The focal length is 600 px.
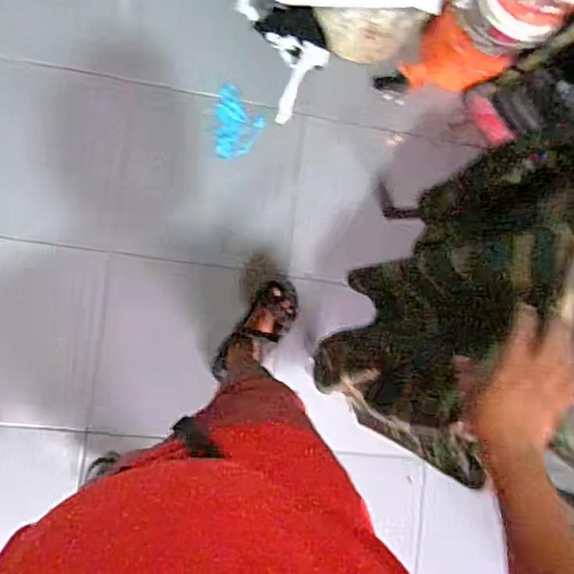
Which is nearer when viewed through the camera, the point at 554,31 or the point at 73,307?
the point at 554,31

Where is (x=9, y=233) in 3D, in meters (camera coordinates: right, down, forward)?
(-0.605, -0.117, 1.301)

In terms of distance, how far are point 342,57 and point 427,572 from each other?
4.007 ft

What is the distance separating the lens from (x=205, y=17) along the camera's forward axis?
1.442m

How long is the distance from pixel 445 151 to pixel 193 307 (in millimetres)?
744

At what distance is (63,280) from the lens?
1322 mm

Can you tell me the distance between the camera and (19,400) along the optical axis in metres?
1.294

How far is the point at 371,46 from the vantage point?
1.392m

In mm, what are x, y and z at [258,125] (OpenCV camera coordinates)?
(-68, -385, 1422)

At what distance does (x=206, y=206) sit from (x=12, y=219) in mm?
426

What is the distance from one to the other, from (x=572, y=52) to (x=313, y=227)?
0.646 metres

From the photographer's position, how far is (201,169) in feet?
4.576

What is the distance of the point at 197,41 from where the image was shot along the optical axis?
146.0 cm

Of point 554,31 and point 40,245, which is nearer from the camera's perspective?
point 554,31

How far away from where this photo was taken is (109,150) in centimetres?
138.2

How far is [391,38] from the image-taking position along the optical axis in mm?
1394

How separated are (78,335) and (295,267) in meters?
0.513

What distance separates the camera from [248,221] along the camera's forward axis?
4.613ft

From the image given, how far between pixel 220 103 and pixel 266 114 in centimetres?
11.5

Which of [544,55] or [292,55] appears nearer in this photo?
[544,55]

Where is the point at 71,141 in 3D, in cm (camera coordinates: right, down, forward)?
(-49.4, -33.4, 136.7)
